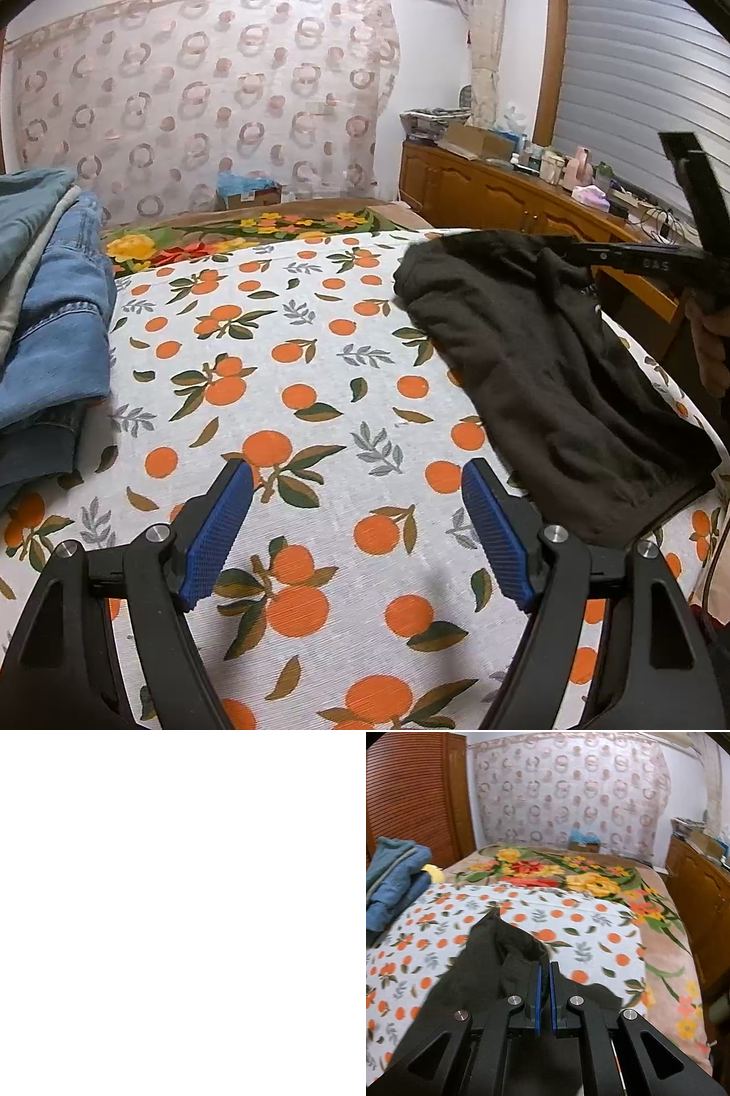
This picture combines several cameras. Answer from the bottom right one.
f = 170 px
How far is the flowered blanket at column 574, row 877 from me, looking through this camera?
38.2 inches
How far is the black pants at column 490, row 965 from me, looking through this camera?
7.6 inches
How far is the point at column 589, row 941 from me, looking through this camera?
9.8 inches
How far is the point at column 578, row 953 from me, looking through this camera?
9.1 inches
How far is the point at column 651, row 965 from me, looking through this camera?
19.9 inches
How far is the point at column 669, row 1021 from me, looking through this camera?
13.4 inches
